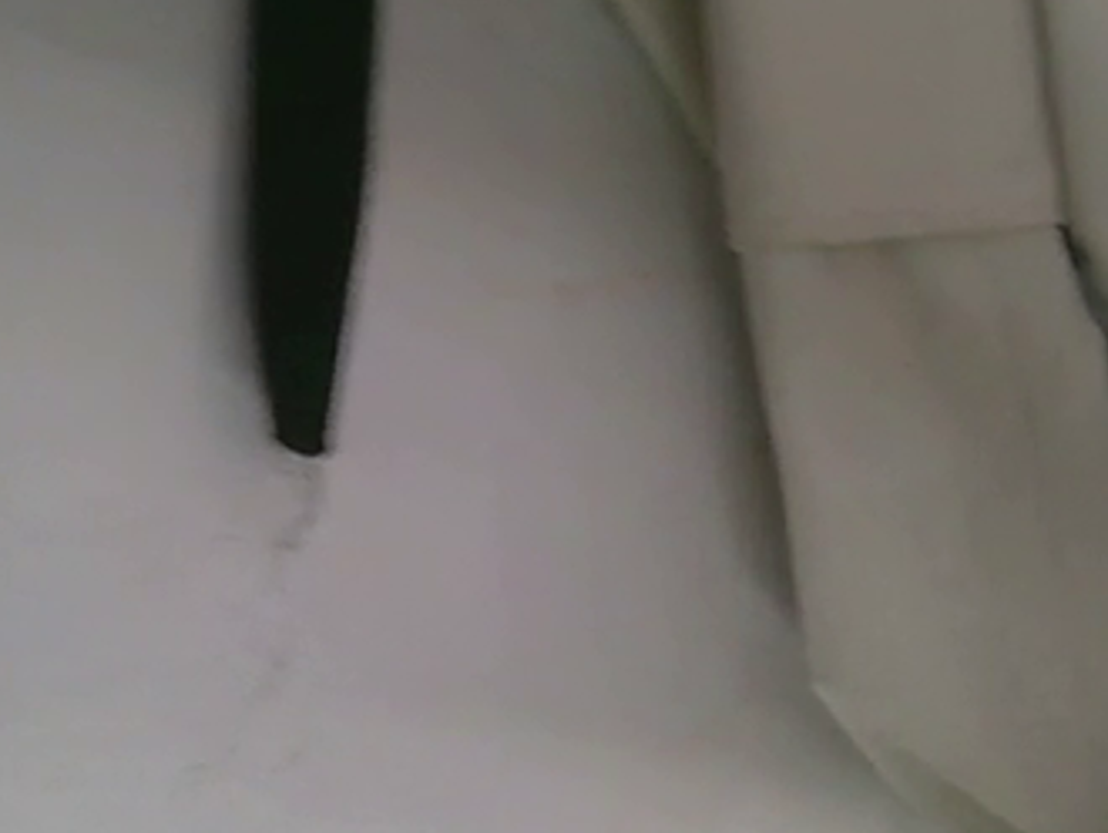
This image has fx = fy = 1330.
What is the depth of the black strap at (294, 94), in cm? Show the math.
True span ≈ 1.9 cm
Edge pixels: (249, 91), (367, 100)
Apparent span = sqrt((367 - 249)^2 + (100 - 91)^2) = 118 px
Depth = focal length * true span / apparent span = 1330 * 1.9 / 118 = 21.4 cm
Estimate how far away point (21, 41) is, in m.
0.19
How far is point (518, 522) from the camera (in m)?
0.23
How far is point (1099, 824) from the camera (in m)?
0.25
